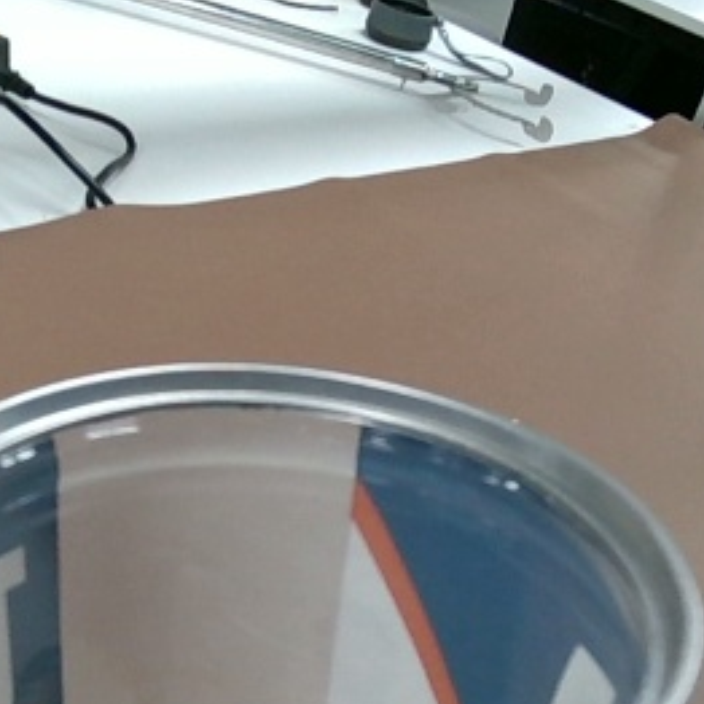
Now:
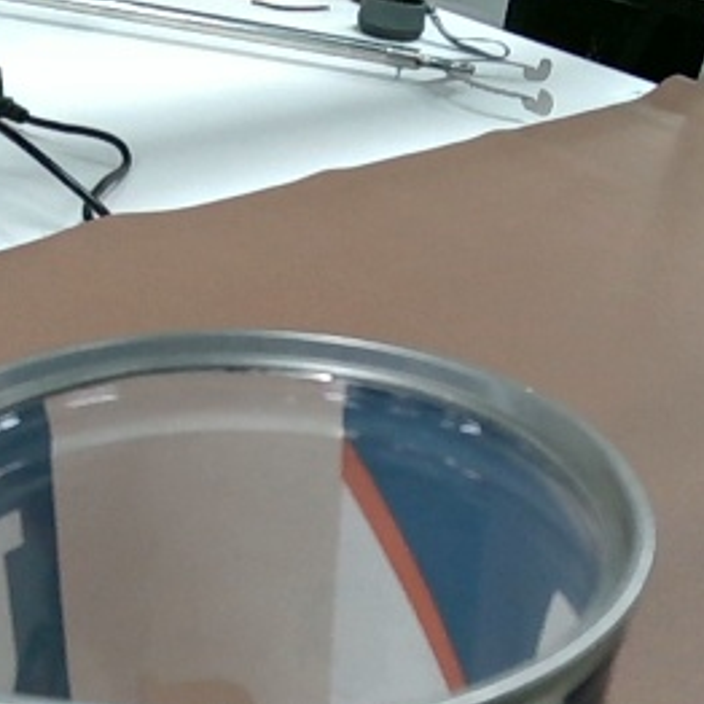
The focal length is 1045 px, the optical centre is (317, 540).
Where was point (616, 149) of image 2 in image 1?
[611, 183]
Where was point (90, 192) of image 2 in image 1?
[93, 178]
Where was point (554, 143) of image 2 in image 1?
[552, 172]
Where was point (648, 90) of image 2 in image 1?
[645, 126]
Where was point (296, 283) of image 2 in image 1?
[295, 292]
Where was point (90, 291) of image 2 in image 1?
[90, 282]
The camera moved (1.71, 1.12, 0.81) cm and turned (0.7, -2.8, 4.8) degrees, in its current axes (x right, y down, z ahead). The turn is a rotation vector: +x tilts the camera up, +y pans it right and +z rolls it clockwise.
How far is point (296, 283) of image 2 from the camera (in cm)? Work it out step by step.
Same point in image 1: (295, 292)
Lens distortion: small
Corrected for the turn = (295, 292) rotated by (-0.7, 2.8, -4.8) degrees = (326, 306)
Parallax in x = 326 − 296 = 30 px
Pixels from centre = 326 − 317 = 9 px
Depth = (focal length × move right − pixels from centre × move ahead) / parallax = (1045 × 1.71 − 9 × 0.81) / 30 = (1786.95 − 7.29) / 30 = 1779.66 / 30 = 59.3 cm
